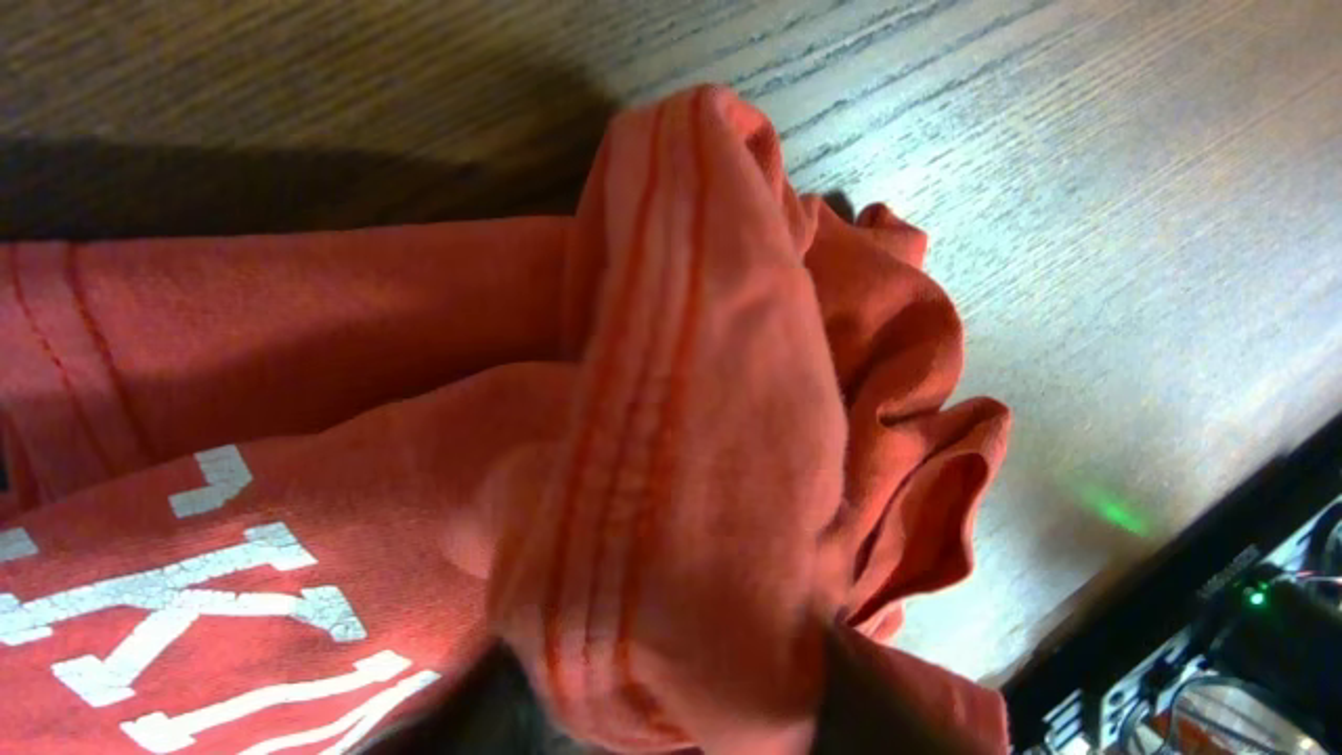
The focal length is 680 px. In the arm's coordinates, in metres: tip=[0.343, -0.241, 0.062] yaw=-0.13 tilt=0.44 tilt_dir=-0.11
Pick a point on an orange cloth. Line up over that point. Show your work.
Orange cloth: pixel (640, 378)
Where the gripper would land: (666, 620)
Gap right in the picture ≈ -0.002 m
Gap up in the picture ≈ 0.035 m
Picture right, in the arm's axes = (cos(yaw), sin(yaw)) = (cos(-0.13), sin(-0.13)) = (0.992, -0.130)
Picture up, in the arm's axes = (-sin(yaw), cos(yaw)) = (0.130, 0.992)
Move = gap right * picture right + gap up * picture up = -0.002 * (0.992, -0.130) + 0.035 * (0.130, 0.992) = (0.003, 0.035) m
Goal = tip + move = (0.343, -0.241) + (0.003, 0.035) = (0.346, -0.206) m
Distance to move = sqrt(0.003^2 + 0.035^2) = 0.035 m
Lined up before the move (within 0.02 m)? 0.035 >= 0.02, so no
